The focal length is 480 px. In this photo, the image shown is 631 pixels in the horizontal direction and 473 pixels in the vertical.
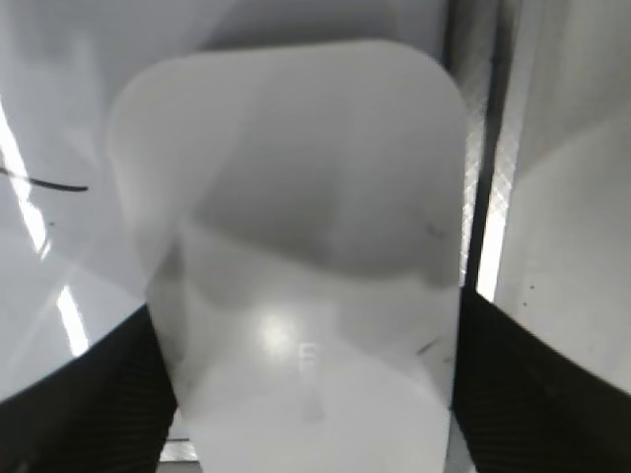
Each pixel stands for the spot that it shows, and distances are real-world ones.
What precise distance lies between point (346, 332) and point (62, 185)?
7.7cm

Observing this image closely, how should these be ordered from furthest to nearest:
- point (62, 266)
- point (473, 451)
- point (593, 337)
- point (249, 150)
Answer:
point (593, 337) > point (62, 266) > point (473, 451) > point (249, 150)

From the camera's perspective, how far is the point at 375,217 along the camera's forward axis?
8.5 centimetres

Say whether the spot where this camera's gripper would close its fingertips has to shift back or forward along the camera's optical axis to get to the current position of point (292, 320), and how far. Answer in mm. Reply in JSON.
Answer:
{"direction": "back", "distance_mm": 28}

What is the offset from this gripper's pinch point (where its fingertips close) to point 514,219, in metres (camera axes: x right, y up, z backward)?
(0.054, 0.025, -0.009)

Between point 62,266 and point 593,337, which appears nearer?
point 62,266

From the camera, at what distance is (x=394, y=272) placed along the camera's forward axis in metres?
0.089

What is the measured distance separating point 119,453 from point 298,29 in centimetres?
8.6

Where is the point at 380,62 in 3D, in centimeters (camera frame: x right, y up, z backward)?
(1.0, 2.4, -7.6)

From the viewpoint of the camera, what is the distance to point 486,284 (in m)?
0.137

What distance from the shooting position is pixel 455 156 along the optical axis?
81 millimetres

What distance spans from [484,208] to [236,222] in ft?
0.226

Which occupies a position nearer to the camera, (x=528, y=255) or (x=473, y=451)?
(x=473, y=451)

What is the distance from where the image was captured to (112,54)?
102mm

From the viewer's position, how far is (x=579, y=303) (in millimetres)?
145

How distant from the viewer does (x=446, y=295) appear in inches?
3.59

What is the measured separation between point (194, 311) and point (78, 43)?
0.199ft

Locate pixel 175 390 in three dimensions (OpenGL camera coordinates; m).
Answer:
(-0.030, -0.036, -0.102)

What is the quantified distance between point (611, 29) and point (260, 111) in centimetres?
8.2

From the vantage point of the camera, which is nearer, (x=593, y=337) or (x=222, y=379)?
(x=222, y=379)

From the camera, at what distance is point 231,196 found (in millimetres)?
84

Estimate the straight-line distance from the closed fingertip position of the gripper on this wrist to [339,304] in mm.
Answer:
31

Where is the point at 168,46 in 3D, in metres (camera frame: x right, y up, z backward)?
(-0.031, 0.036, -0.102)

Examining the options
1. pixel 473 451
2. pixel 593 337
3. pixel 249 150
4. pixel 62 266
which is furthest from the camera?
pixel 593 337

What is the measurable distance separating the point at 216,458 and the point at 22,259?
72mm

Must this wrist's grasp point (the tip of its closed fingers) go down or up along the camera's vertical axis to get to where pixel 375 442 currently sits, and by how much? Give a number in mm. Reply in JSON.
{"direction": "down", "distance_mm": 25}

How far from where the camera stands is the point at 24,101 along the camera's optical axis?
4.22 inches
